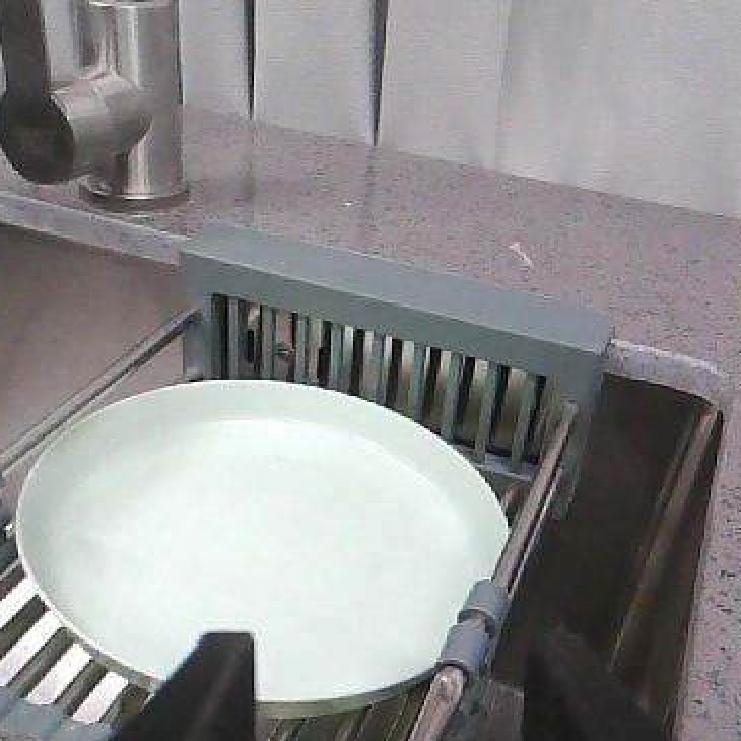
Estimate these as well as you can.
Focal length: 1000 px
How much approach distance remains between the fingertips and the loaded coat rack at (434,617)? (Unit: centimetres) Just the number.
not in frame
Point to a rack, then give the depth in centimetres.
(378,344), 44.4 cm
